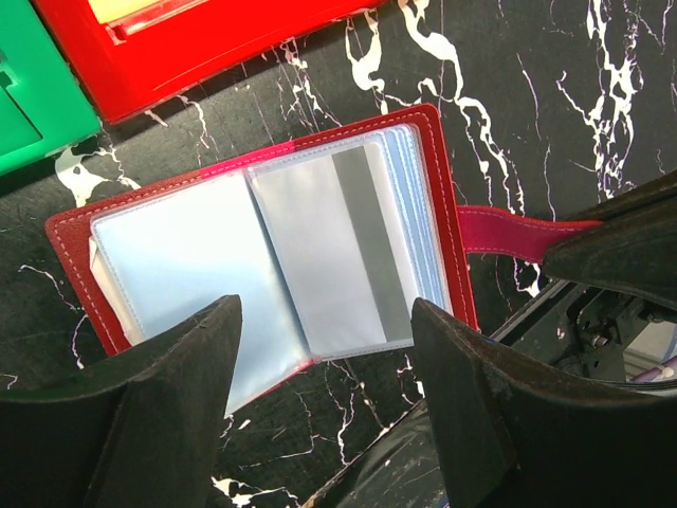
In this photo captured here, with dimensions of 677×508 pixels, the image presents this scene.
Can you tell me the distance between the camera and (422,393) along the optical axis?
0.808ft

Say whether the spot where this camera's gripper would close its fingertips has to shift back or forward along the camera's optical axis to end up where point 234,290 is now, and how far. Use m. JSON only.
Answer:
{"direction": "forward", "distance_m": 0.021}

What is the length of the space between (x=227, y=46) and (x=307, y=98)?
0.058 metres

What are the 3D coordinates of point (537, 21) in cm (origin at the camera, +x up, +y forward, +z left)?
(13.9, 24.2, -12.2)

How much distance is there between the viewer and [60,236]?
0.145m

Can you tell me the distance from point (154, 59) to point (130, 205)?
5.3 centimetres

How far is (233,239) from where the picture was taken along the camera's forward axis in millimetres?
167

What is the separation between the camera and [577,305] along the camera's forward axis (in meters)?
0.306

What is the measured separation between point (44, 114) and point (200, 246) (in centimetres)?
6.7

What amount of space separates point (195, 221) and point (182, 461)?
0.303ft

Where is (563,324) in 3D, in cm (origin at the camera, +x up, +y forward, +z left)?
(-5.0, 30.7, -17.4)

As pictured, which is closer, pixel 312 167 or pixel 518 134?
pixel 312 167

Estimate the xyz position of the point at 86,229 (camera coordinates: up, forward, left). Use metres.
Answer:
(0.010, 0.145, 0.086)

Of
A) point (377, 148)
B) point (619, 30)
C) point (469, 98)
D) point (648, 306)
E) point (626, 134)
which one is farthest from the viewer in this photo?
point (648, 306)

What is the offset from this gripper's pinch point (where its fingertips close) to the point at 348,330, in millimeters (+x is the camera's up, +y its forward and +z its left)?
(-14, 35, -10)

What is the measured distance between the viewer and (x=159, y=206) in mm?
151

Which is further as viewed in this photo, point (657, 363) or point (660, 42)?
point (657, 363)

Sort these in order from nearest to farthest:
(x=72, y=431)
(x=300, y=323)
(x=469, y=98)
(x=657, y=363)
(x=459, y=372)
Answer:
(x=72, y=431)
(x=459, y=372)
(x=300, y=323)
(x=469, y=98)
(x=657, y=363)

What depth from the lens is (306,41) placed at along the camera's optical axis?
180 millimetres

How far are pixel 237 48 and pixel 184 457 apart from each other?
121 mm

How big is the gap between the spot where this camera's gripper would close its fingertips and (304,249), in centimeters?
3.4

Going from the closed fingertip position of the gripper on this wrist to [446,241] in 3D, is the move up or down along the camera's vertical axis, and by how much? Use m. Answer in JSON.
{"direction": "up", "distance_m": 0.025}

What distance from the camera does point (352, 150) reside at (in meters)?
0.158

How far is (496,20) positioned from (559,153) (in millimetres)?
95

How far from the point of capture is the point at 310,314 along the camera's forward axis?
0.184 m

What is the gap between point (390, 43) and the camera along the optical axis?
0.654 feet

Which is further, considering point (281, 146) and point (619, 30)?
point (619, 30)
